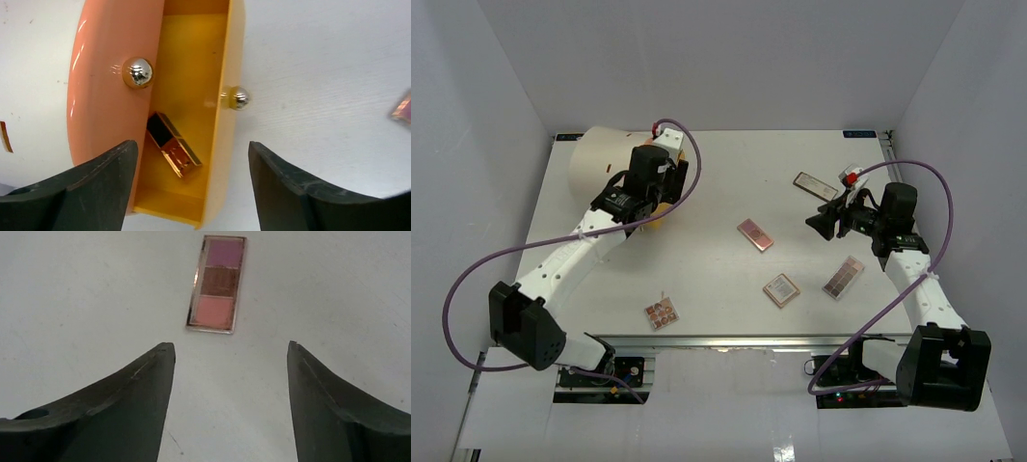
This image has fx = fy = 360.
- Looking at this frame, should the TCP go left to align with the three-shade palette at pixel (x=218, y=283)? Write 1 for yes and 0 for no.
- 1
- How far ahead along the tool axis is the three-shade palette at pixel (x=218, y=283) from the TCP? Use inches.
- 6.5 inches forward.
